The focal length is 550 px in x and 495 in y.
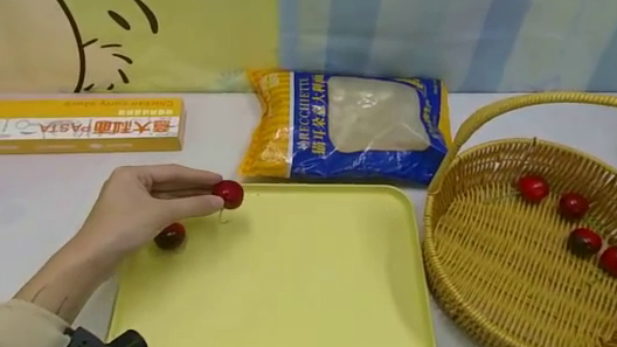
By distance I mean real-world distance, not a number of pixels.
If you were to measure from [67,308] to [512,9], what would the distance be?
0.571 m

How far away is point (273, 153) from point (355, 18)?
0.651 feet

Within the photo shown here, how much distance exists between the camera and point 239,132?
0.693m

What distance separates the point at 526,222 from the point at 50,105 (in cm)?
57.6

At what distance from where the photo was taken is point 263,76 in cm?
69.8

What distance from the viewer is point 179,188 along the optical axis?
0.532 metres

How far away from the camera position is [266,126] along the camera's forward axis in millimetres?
649

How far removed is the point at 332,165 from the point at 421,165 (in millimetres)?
104

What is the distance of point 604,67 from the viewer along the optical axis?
2.390 ft

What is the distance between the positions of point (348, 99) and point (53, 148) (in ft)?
1.160

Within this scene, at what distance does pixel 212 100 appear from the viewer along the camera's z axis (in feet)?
2.279

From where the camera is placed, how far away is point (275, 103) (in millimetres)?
665

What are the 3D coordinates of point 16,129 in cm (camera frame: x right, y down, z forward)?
(-33.6, -5.8, 63.8)

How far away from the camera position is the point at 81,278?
1.496 ft

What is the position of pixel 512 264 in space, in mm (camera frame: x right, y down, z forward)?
(219, 105, 602)

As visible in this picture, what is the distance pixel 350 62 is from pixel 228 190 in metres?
0.257

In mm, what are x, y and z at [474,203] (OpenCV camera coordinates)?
(191, 37, 636)

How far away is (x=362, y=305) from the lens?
0.567m
